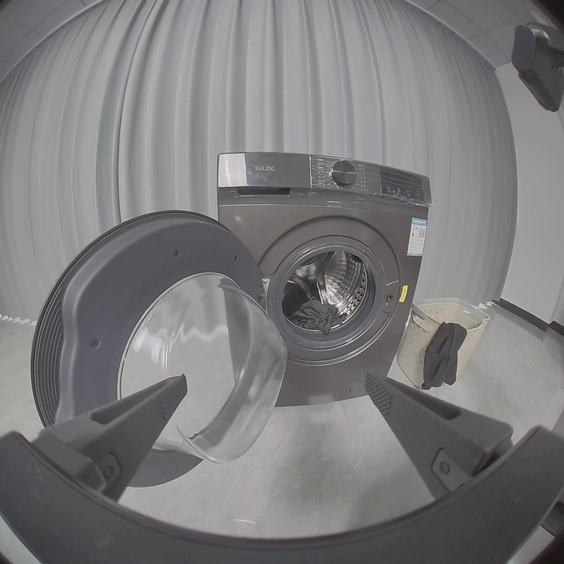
Taking the grey washing machine at (332, 230) as the fixed target, in which direction, right or left, must the cream laundry basket at (427, 306) travel within the frame?
a) right b) left
=> b) left
Look at the dark garment at (314, 314): is the cream laundry basket at (427, 306) to its left or its right in the photo?
a) right b) left
=> a) right
Which way, closer to the camera or farther from it, must the cream laundry basket at (427, 306) be carried to arrive at the grey washing machine at (332, 230)?
a) closer b) farther
=> a) closer
